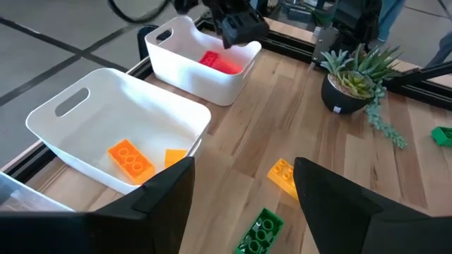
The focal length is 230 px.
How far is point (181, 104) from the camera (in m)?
0.335
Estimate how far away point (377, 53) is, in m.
0.429
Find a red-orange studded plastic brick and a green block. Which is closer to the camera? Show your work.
Red-orange studded plastic brick: pixel (137, 166), depth ~ 31.2 cm
Green block: pixel (441, 132), depth ~ 44.4 cm
Comparison: 31.2 < 44.4
Closer: red-orange studded plastic brick
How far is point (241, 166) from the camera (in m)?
0.361
